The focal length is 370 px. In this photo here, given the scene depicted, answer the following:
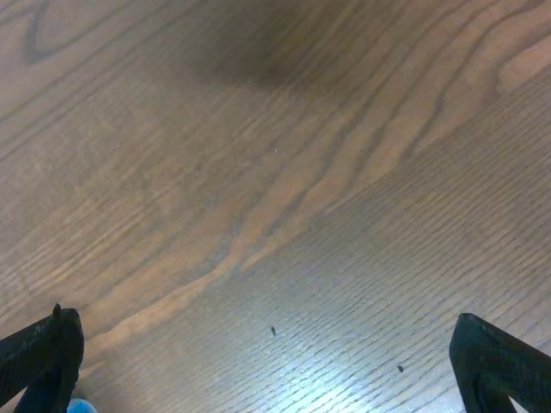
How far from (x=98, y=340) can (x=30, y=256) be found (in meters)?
0.094

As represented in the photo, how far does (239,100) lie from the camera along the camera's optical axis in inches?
11.17

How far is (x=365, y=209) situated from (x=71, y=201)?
23.8 centimetres

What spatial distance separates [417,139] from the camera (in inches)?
10.31

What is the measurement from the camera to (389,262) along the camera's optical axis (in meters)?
0.265

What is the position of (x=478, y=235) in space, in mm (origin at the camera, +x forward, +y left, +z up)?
(255, -138, -20)

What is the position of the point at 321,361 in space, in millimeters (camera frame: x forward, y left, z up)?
(272, -34, -113)

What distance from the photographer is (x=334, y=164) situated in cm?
27.1

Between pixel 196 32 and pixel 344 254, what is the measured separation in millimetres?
205

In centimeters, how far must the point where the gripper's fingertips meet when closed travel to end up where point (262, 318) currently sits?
19.1

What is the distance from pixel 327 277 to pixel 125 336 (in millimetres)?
170

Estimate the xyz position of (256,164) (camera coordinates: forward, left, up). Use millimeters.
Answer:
(281, 14, 32)

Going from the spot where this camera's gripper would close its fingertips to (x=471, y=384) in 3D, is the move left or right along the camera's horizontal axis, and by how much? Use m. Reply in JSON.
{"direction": "right", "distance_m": 0.048}

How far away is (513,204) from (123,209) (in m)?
0.287

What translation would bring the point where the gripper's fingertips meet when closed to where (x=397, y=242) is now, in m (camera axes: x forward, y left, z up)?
(0.169, -0.088, 0.009)

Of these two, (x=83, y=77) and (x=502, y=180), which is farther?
(x=83, y=77)

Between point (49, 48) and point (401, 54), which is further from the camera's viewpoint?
point (49, 48)

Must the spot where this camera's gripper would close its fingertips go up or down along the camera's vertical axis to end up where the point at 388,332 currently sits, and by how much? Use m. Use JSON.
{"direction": "down", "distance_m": 0.054}

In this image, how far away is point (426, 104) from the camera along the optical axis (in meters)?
0.261

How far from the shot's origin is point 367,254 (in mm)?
267

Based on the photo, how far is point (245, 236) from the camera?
28.2 cm

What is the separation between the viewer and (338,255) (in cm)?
27.1

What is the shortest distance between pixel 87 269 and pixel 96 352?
6.9cm

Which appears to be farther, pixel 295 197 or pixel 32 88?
pixel 32 88

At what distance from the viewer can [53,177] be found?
0.310 metres
